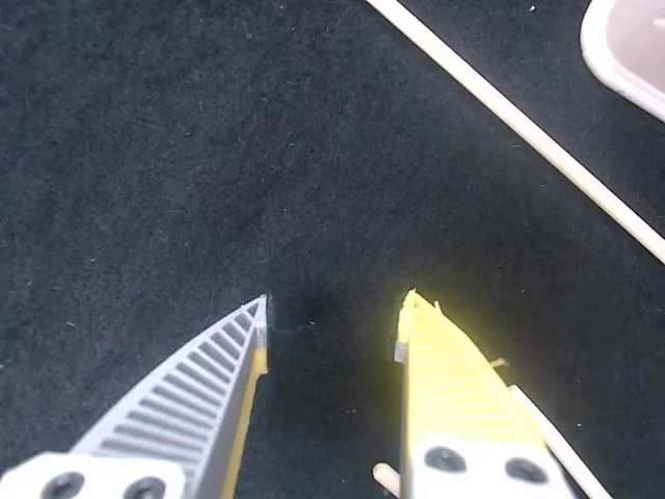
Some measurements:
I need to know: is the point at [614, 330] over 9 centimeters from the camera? Yes.
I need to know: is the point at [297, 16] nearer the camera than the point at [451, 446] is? No.
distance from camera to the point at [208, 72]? Maybe 15 centimeters.
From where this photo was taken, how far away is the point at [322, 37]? About 15 centimeters.
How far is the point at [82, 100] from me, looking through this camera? Around 14 centimeters.
